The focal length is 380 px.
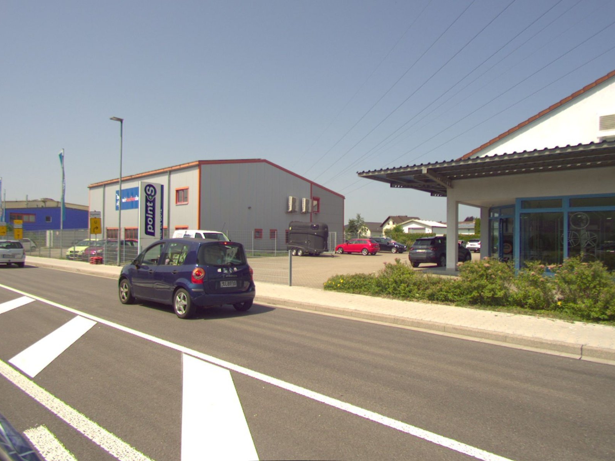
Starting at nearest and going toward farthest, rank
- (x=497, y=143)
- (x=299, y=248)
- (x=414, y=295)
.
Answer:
1. (x=414, y=295)
2. (x=497, y=143)
3. (x=299, y=248)

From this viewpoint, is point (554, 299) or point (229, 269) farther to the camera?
point (554, 299)

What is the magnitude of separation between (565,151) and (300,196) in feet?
99.0

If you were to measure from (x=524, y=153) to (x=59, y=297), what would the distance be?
14863 mm

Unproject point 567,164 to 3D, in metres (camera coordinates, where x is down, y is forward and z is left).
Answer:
(-1.94, 11.67, -7.81)

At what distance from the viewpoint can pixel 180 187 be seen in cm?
3196

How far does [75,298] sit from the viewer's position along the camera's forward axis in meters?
9.68

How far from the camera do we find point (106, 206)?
41.7 meters

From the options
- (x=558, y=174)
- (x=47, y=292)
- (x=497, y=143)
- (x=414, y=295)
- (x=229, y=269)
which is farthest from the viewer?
(x=497, y=143)

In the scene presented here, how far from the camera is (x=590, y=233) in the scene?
12.6 m

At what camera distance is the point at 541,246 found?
12.9 meters

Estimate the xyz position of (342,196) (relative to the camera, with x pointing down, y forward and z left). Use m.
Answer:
(-3.87, 45.15, -4.06)

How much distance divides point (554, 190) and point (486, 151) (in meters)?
2.56

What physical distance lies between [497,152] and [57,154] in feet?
96.9

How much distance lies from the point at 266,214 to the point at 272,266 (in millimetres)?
28584

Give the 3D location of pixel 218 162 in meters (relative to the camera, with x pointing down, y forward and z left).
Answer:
(-5.51, 31.62, 7.40)

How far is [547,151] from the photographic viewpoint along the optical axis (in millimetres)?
10590

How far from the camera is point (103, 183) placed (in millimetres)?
42353

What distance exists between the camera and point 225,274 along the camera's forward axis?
258 inches

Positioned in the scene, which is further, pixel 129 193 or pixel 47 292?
pixel 129 193

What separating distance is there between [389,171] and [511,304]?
6569mm

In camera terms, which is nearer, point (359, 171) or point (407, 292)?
point (407, 292)

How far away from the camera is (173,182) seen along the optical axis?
32.6 metres
